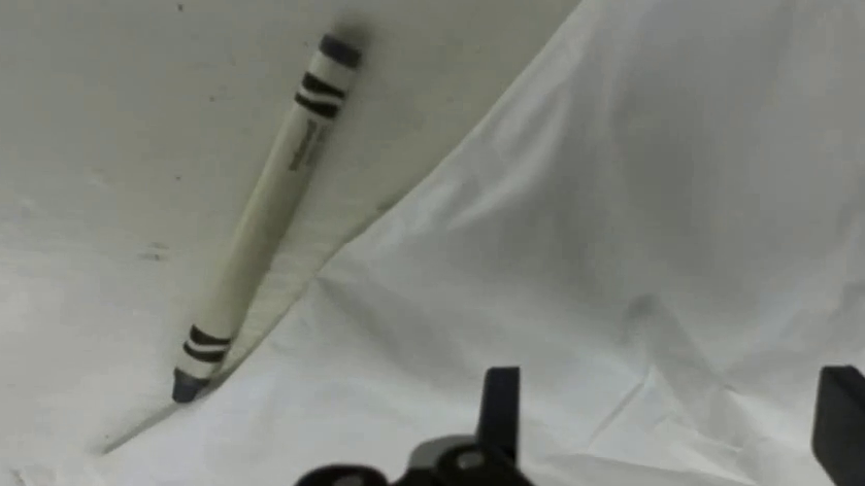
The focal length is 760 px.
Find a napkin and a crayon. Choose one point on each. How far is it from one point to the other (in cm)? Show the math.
Napkin: pixel (694, 198), depth ≈ 17.3 cm
Crayon: pixel (265, 214), depth ≈ 16.4 cm
Offset in the image plane ≈ 9.5 cm
Depth offset = 17.3 - 16.4 = 0.9 cm
Straight-line distance = √(offset in the image plane² + depth offset²) = √(9.5² + 0.9²) = 9.5 cm
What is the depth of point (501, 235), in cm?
17.2
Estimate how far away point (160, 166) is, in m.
0.161
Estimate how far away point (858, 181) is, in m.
0.174
